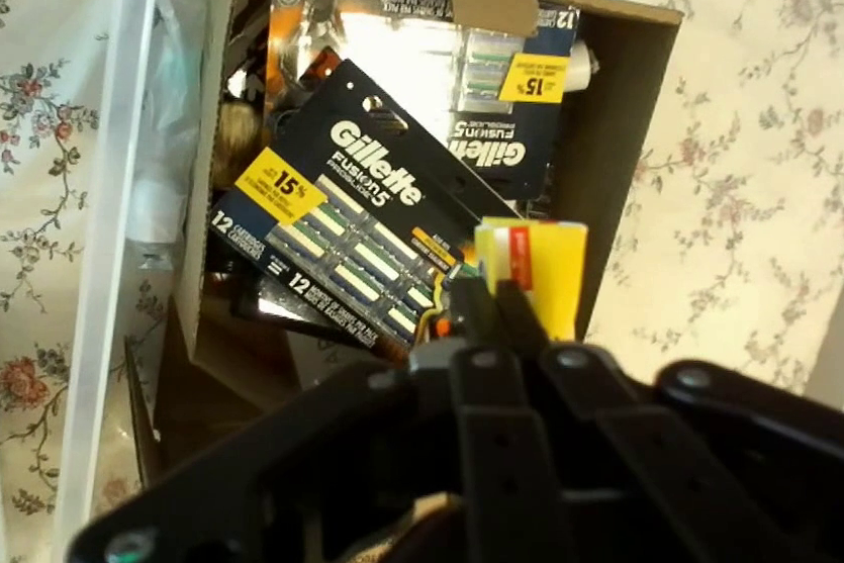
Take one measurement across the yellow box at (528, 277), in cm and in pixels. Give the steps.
Actual span ≈ 2.2 cm
Edges: (484, 272), (581, 283)
Span in pixels = √((581 - 484)² + (283 - 272)²) = 98 px
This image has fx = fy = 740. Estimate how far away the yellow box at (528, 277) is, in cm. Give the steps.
Depth = focal length × actual span / span in pixels = 740 × 2.2 / 98 = 16.6 cm
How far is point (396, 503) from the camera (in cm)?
12.4
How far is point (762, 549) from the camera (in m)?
0.076
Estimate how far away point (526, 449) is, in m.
0.096
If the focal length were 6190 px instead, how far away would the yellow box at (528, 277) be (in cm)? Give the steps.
Depth = focal length × actual span / span in pixels = 6190 × 2.2 / 98 = 139.0 cm
